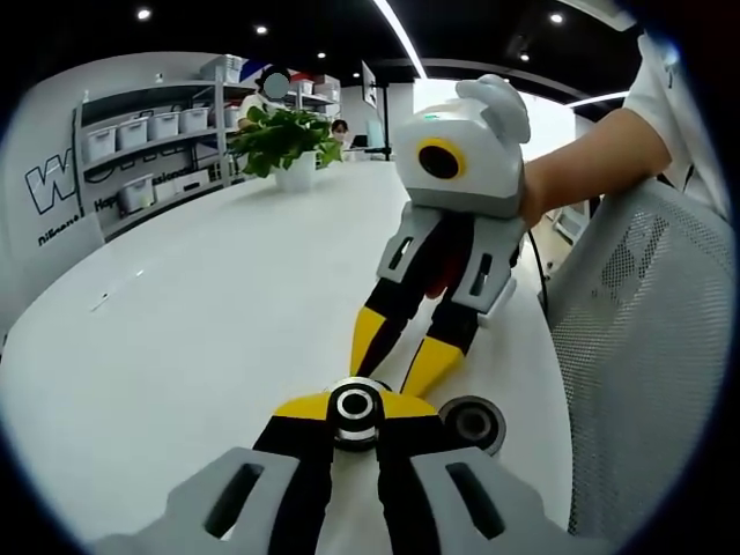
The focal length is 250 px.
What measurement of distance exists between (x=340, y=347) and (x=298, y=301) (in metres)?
0.075

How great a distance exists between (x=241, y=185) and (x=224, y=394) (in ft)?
3.848

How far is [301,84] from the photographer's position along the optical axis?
2597 mm

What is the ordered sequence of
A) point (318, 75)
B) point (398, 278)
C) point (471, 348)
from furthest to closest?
point (318, 75), point (471, 348), point (398, 278)

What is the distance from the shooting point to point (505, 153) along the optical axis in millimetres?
99

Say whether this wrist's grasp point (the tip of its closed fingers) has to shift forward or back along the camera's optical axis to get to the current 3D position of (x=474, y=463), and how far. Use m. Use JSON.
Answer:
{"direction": "back", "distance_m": 0.066}

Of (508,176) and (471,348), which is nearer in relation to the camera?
(508,176)

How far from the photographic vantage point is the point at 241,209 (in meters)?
0.570

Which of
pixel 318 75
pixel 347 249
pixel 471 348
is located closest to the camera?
pixel 471 348

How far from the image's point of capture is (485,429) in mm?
98

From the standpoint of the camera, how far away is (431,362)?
11.7 cm

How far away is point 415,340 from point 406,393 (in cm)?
7.2

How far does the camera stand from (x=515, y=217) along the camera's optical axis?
124 millimetres

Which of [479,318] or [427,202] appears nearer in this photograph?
[479,318]

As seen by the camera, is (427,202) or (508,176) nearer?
(508,176)

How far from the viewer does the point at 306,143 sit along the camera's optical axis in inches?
25.08

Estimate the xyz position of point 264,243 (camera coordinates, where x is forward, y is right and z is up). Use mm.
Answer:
(357, -158, 61)

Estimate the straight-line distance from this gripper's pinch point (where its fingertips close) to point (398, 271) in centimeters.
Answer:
7.8

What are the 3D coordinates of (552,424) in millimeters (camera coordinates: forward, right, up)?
(105, 123, -94)

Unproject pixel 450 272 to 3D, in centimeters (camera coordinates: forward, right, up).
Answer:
(16.8, 6.1, 0.7)

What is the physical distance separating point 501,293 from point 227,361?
0.193 m

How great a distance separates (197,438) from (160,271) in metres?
0.323

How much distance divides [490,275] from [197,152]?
300.0 cm

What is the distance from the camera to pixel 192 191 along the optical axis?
1712mm

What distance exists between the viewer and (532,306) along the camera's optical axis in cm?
21.2

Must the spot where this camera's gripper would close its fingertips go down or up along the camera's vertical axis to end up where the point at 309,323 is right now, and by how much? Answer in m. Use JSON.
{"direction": "up", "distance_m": 0.024}

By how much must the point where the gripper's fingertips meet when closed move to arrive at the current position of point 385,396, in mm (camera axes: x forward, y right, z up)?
(-13, 6, 7)
